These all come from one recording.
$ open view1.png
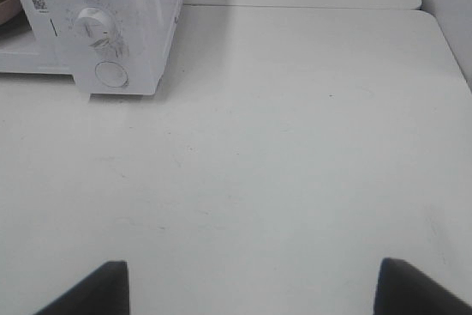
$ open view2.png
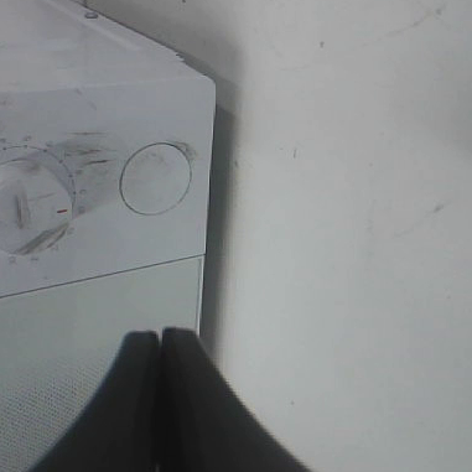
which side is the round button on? Left
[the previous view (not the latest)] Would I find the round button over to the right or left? Left
